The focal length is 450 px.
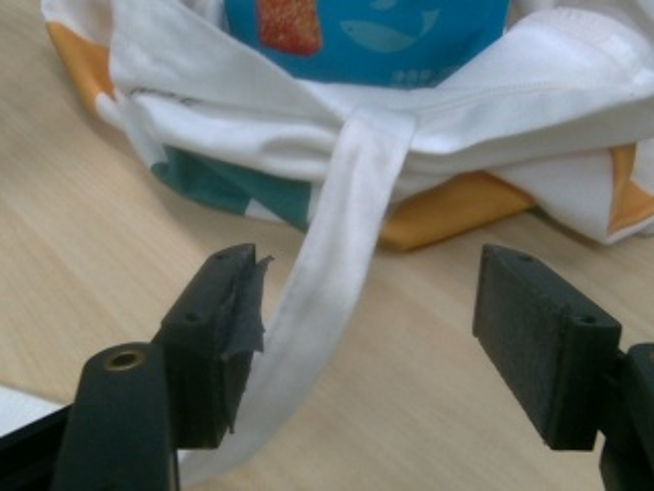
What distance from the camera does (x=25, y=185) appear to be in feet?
0.71

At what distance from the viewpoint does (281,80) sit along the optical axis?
0.17 m

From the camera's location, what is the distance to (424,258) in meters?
0.19

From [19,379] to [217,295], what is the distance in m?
0.13

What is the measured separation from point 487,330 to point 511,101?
0.10 m

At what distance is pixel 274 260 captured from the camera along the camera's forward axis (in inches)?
7.41

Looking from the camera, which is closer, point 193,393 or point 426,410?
point 193,393

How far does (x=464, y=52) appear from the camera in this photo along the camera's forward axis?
0.627 ft

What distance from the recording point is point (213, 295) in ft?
0.26

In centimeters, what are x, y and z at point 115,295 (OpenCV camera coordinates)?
(-8.7, 2.1, 18.1)

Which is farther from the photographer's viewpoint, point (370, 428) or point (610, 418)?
point (370, 428)

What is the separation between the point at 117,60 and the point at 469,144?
153 mm

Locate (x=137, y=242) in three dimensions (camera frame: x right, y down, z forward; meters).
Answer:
(-0.083, -0.001, 0.196)

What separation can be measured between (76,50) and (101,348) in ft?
0.56

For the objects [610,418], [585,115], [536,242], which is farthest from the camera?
[536,242]

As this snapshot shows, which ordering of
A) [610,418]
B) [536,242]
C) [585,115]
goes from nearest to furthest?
[610,418] → [585,115] → [536,242]

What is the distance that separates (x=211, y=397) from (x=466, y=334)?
0.398 feet

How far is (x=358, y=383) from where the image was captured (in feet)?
0.52

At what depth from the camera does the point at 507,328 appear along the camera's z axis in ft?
0.29

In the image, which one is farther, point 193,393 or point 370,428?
point 370,428

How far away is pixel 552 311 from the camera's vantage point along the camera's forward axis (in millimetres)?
74

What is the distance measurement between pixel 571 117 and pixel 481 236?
62 mm

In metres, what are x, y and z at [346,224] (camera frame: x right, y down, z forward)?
(0.006, -0.007, 0.141)
